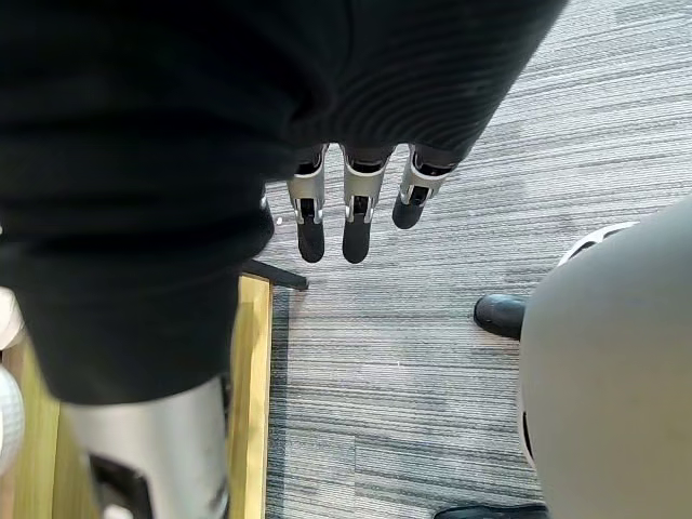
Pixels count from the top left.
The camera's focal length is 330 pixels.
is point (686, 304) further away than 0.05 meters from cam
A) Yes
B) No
A) Yes
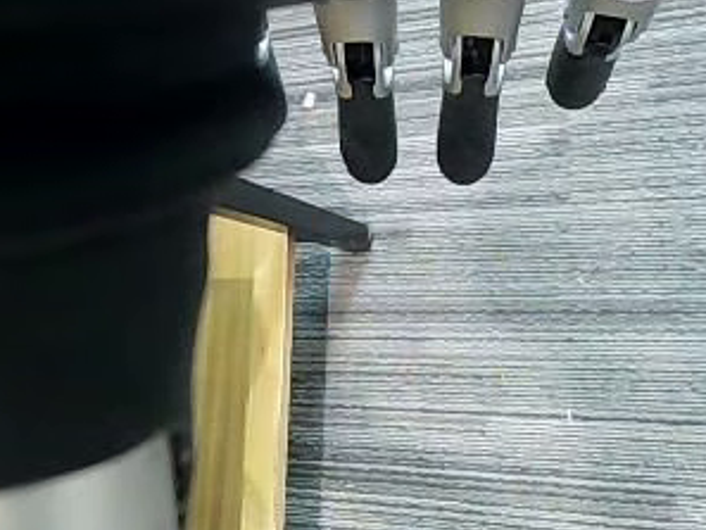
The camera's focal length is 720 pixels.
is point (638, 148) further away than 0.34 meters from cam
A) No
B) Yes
B) Yes
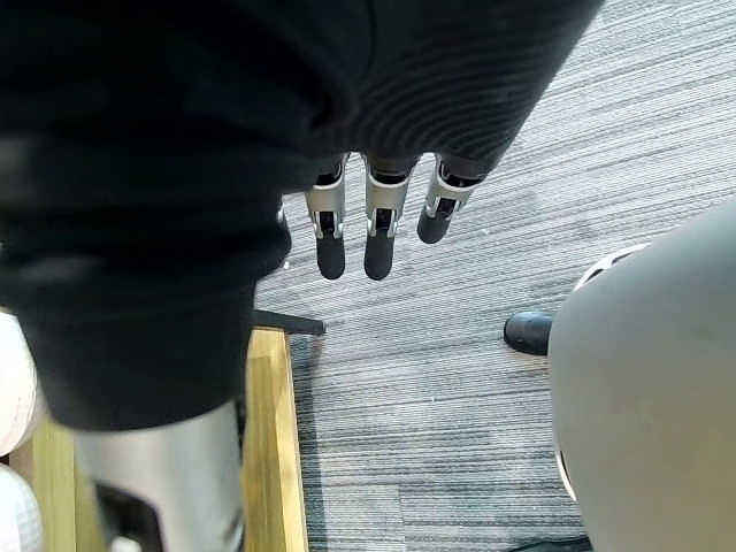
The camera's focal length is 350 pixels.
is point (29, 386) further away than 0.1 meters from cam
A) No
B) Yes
B) Yes
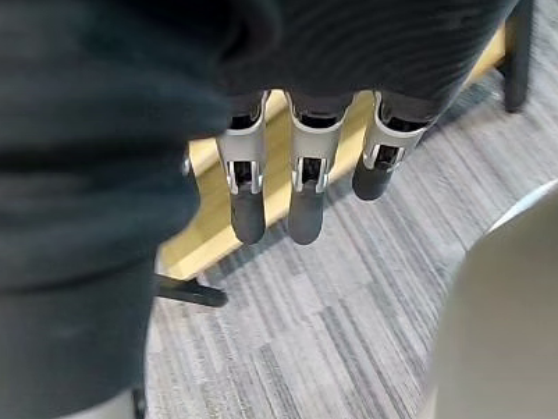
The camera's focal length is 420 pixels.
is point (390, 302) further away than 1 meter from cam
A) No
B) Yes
A) No
